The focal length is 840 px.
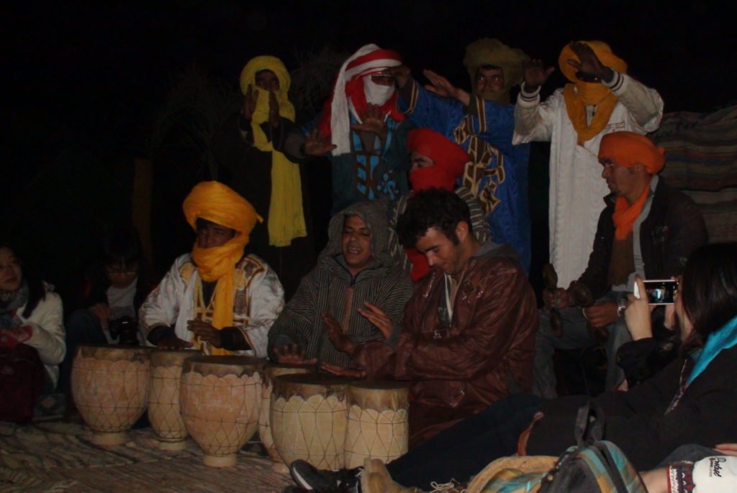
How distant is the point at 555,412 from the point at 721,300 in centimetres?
65

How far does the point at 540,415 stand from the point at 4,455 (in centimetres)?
273

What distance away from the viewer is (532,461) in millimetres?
2398

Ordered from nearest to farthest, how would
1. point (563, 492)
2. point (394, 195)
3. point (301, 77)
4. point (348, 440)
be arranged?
1. point (563, 492)
2. point (348, 440)
3. point (394, 195)
4. point (301, 77)

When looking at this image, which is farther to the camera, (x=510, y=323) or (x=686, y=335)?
(x=510, y=323)

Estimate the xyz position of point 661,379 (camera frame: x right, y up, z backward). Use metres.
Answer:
(1.00, -0.46, -2.88)

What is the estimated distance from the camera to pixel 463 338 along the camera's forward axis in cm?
358

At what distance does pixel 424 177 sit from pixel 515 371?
1570mm

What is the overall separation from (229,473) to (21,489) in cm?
90

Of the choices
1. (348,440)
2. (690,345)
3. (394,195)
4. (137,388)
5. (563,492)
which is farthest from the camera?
(394,195)

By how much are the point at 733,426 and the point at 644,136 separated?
244cm

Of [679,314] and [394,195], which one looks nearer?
[679,314]

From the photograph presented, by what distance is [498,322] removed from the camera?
11.7ft

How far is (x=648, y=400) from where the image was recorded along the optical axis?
113 inches

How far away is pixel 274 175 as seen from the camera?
223 inches

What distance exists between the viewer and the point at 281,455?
375cm

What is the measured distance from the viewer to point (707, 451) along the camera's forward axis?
7.05ft

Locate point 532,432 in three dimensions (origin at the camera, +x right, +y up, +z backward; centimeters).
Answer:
(51, -57, -259)

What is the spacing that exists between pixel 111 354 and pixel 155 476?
0.79 meters

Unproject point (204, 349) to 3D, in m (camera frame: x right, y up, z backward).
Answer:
(-0.92, -0.58, -4.73)

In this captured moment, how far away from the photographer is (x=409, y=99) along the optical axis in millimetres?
5133

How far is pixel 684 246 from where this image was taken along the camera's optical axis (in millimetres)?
4051

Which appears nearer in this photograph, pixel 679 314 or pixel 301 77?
pixel 679 314
